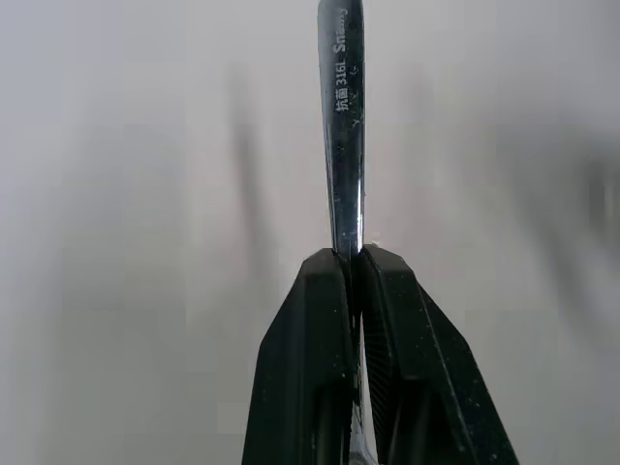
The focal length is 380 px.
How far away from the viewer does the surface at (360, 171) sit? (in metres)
Around 0.089 m
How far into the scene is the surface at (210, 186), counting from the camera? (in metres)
Around 0.163 m
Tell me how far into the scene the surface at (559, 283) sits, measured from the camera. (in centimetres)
Around 14.2 cm
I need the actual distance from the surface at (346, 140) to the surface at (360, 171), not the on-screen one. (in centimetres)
Around 0.8 cm
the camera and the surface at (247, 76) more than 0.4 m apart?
No
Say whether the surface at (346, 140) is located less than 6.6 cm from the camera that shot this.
No
